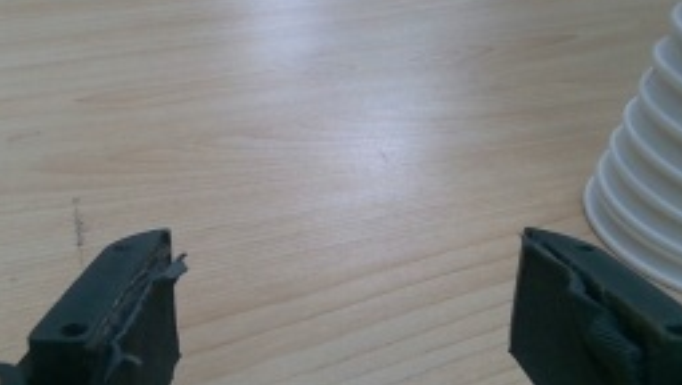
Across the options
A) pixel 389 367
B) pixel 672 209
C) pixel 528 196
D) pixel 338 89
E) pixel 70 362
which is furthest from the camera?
pixel 338 89

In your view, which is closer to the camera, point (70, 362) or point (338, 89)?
point (70, 362)

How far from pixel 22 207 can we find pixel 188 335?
9.7cm

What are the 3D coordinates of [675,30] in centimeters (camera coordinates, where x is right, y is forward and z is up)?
(11.3, 21.3, 5.5)

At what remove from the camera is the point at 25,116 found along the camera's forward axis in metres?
0.275

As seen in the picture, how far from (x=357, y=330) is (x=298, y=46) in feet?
0.718

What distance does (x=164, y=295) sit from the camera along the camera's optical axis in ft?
0.288

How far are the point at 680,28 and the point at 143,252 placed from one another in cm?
19.9

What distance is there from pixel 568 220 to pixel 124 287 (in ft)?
0.723

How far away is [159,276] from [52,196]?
0.171 metres

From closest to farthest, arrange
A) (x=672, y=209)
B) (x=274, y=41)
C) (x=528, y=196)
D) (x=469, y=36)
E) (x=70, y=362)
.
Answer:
(x=70, y=362) → (x=672, y=209) → (x=528, y=196) → (x=274, y=41) → (x=469, y=36)

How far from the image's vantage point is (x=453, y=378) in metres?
0.186

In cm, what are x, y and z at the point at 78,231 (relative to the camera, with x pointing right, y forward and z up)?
(-10.2, 21.7, -1.5)

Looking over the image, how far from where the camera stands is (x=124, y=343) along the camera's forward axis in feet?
0.238

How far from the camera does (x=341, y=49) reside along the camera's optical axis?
368 mm

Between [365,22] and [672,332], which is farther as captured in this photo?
[365,22]

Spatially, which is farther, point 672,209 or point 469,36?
point 469,36

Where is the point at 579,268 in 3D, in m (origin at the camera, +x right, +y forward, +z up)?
(0.035, 0.090, -0.012)

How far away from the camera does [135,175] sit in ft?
0.817

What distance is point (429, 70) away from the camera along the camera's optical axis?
357 mm

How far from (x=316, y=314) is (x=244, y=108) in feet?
0.461

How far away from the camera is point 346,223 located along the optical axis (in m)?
0.240

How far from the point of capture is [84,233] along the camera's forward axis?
0.217 metres
